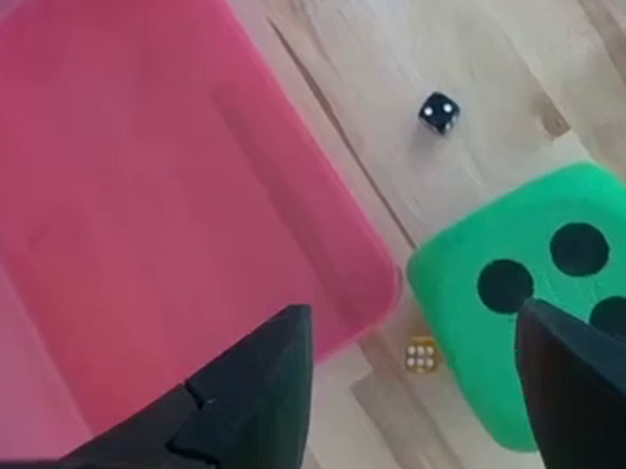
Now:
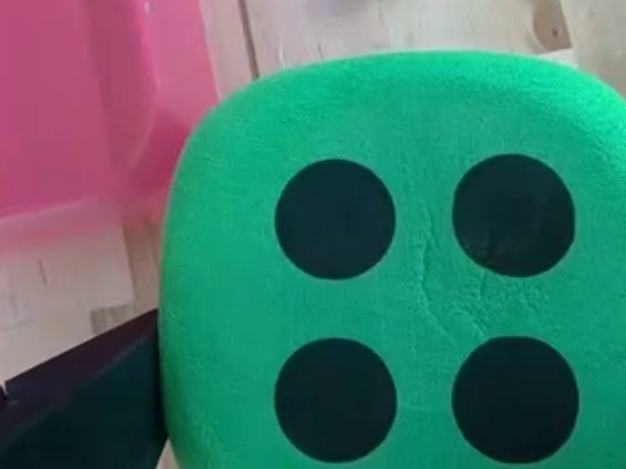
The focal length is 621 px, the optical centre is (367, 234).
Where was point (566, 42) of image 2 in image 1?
[566, 127]
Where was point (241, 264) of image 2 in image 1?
[478, 327]
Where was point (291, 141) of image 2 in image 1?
[478, 267]
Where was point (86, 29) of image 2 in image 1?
[283, 224]
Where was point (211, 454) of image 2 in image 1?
[497, 413]
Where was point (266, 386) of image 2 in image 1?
[509, 375]
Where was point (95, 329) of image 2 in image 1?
[357, 395]
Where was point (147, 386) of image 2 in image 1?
on the gripper
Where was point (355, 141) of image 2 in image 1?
[506, 257]
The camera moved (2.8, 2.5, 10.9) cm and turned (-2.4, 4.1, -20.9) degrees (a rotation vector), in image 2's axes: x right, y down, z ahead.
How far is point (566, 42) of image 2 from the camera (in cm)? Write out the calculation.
Same point in image 1: (566, 127)
Lens distortion: small
With the camera's turn undone = (566, 127) rotated by (2.4, -4.1, 20.9) degrees = (549, 172)
Disparity in y = 172 − 42 = 130 px
Pixels from centre = 172 − 234 = -62 px
Depth = (focal length × move down − pixels from centre × move ahead) / disparity = (621 × 2.5 − (-62) × 10.9) / 130 = (1552.5 − (-675.8)) / 130 = 2228.3 / 130 = 17.1 cm
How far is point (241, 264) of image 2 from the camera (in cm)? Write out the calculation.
Same point in image 1: (478, 327)
Lens distortion: small
With the camera's turn undone = (478, 327) rotated by (2.4, -4.1, 20.9) degrees = (398, 325)
Disparity in x = 398 − 241 = 157 px
Pixels from centre = 398 − 367 = 31 px
Depth = (focal length × move right − pixels from centre × move ahead) / disparity = (621 × 2.8 − 31 × 10.9) / 157 = (1738.8 − 337.9) / 157 = 1400.9 / 157 = 8.9 cm
